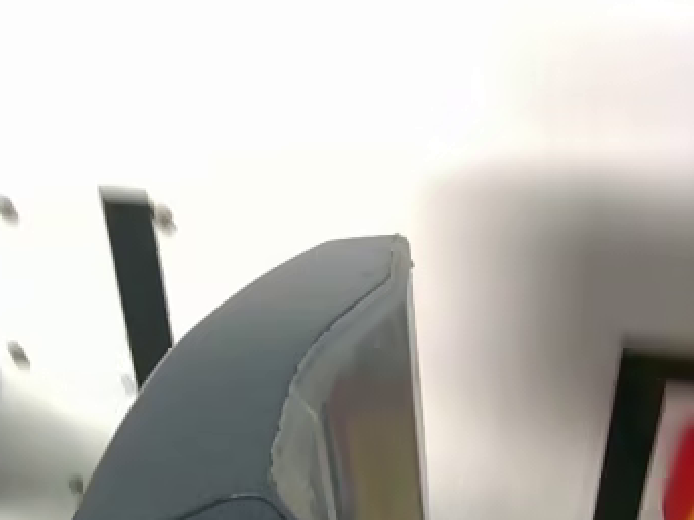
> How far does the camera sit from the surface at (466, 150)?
257 millimeters
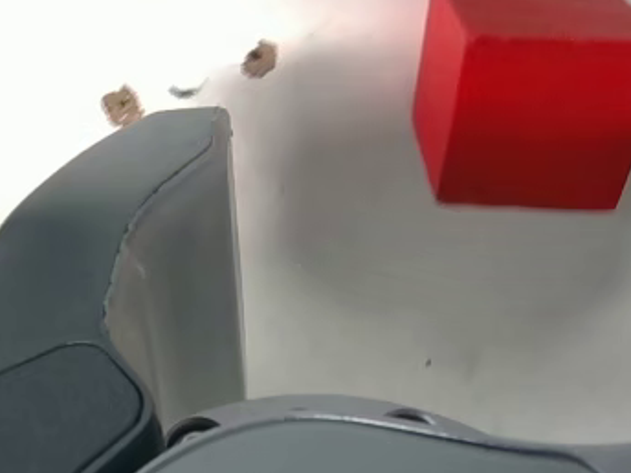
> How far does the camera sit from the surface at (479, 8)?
152 millimeters
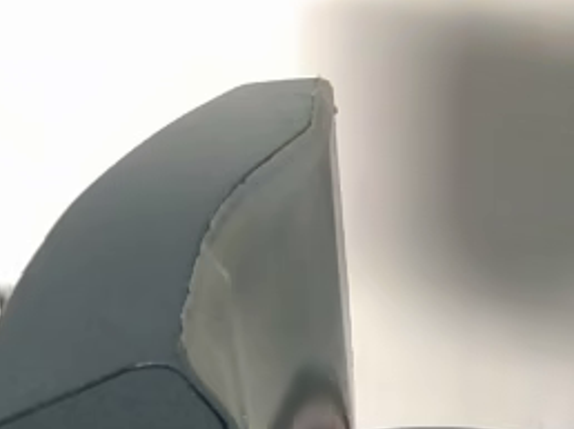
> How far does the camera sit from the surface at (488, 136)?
234 millimeters
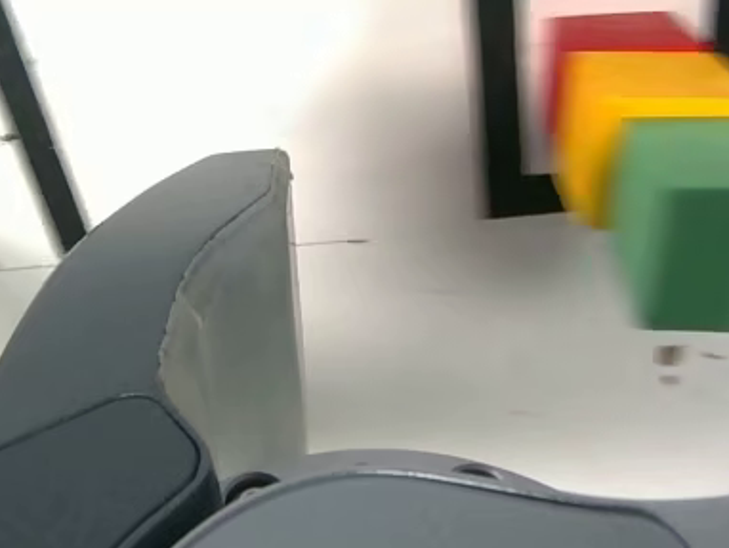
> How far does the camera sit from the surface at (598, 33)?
249 millimeters
